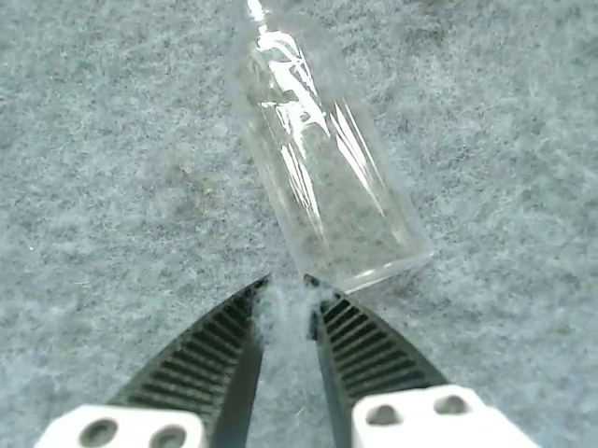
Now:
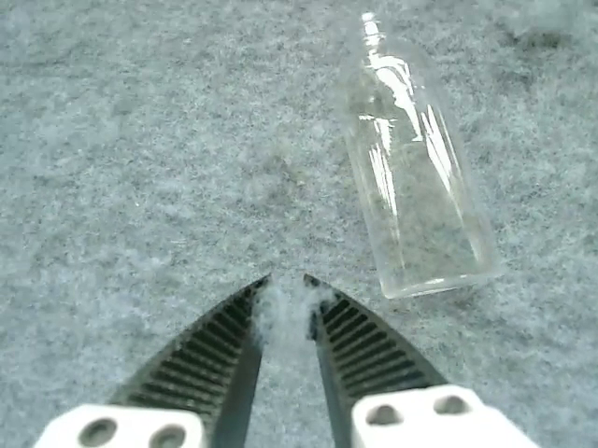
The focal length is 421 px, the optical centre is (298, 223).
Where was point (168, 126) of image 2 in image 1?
[55, 153]
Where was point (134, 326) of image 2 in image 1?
[46, 388]
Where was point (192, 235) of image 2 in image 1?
[97, 272]
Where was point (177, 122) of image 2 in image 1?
[65, 147]
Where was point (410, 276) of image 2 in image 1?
[343, 272]
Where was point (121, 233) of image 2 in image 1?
[17, 285]
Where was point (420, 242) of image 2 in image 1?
[348, 231]
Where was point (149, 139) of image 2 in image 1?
[35, 172]
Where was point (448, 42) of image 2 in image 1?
[348, 8]
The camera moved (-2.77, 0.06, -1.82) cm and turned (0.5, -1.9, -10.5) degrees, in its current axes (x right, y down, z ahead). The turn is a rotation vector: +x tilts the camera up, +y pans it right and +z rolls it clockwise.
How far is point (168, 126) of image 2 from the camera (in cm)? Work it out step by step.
Same point in image 1: (55, 153)
Lens distortion: small
Corrected for the turn = (55, 153) rotated by (-0.5, 1.9, 10.5) degrees = (90, 117)
Shift in x = 90 - 168 = -78 px
Pixels from centre = 90 - 298 = -208 px
Depth = (focal length × move right - pixels from centre × move ahead) / shift = (421 × (-2.77) - (-208) × (-1.82)) / (-78) = (-1166.17 - 378.56) / (-78) = -1544.73 / (-78) = 19.8 cm
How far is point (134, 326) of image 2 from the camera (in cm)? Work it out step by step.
Same point in image 1: (46, 388)
Lens distortion: small
Corrected for the turn = (46, 388) rotated by (-0.5, 1.9, 10.5) degrees = (38, 342)
Shift in x = 38 - 134 = -96 px
Pixels from centre = 38 - 298 = -260 px
Depth = (focal length × move right - pixels from centre × move ahead) / shift = (421 × (-2.77) - (-260) × (-1.82)) / (-96) = (-1166.17 - 473.2) / (-96) = -1639.37 / (-96) = 17.1 cm
